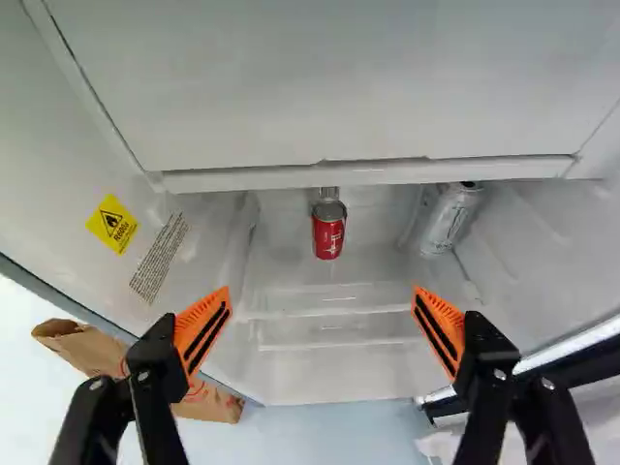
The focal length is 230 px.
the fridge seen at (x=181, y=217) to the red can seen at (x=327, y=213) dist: 20 centimetres
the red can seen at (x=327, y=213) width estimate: 5 centimetres
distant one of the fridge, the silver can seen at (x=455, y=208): the silver can
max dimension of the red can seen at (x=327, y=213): 10 centimetres
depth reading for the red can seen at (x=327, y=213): 36 centimetres
